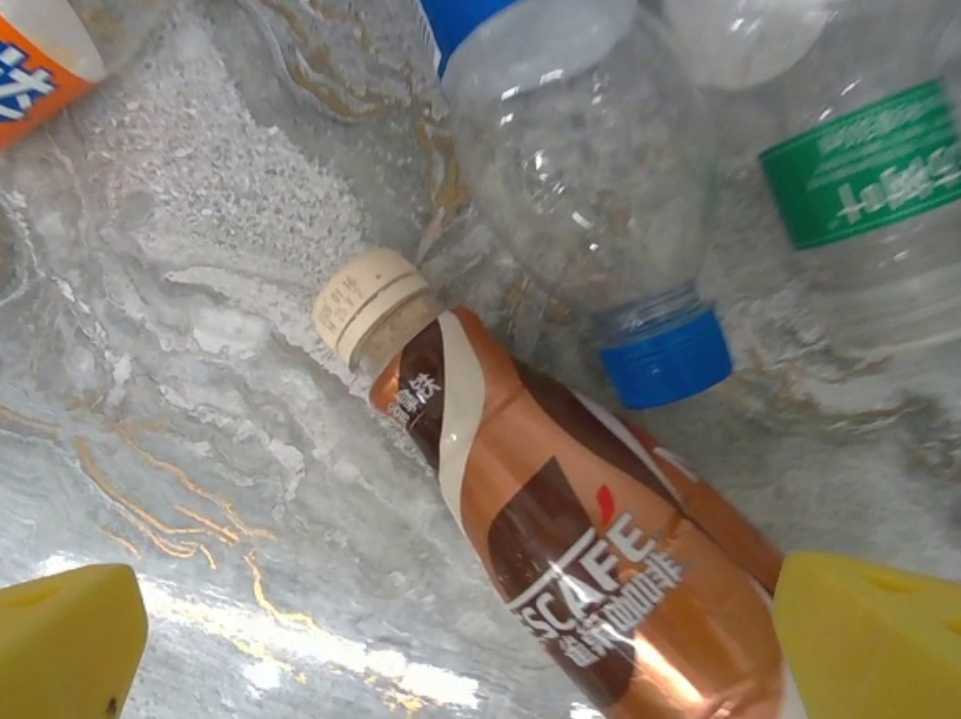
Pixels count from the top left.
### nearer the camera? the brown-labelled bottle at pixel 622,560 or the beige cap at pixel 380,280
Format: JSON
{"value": "brown-labelled bottle"}

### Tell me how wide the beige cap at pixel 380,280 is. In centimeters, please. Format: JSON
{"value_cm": 1.7}

